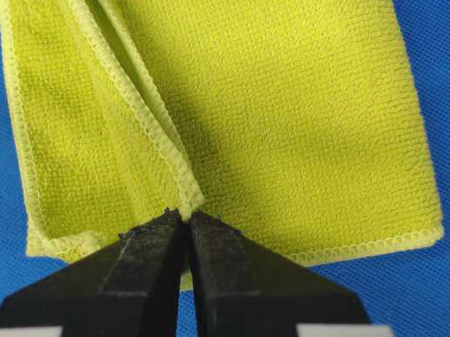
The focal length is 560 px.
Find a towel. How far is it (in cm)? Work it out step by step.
Location: (261, 110)
Edge pixels: (13, 128), (423, 128)
Span in the image = 423 - 13 = 410 px
True span ≈ 13.0 cm
Distance from the camera = focal length * true span / span in the image = 560 * 13.0 / 410 = 17.8 cm
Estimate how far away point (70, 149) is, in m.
0.18
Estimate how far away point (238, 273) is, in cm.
9.5
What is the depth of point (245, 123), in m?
0.18
